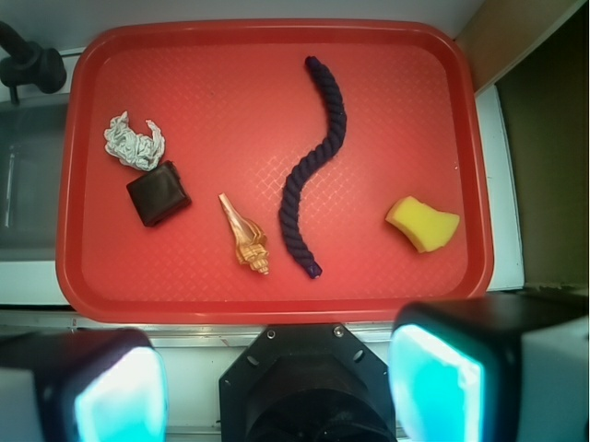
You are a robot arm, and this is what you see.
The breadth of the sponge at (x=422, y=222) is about 3.8 cm.
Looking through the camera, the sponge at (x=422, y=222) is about 26.4 cm away.
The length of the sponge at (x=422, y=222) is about 5.9 cm.
